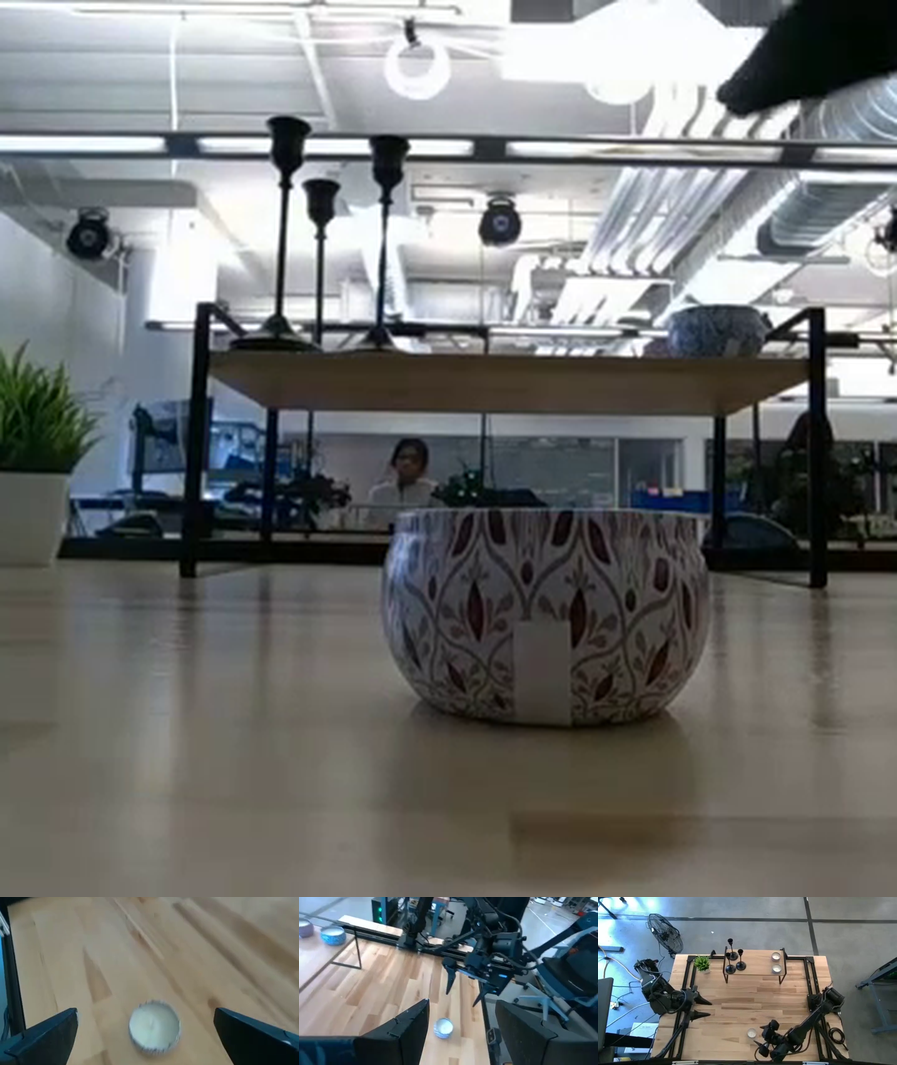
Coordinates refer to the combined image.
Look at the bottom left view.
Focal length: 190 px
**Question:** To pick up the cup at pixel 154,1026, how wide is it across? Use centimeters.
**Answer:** I'd estimate 6.1 cm.

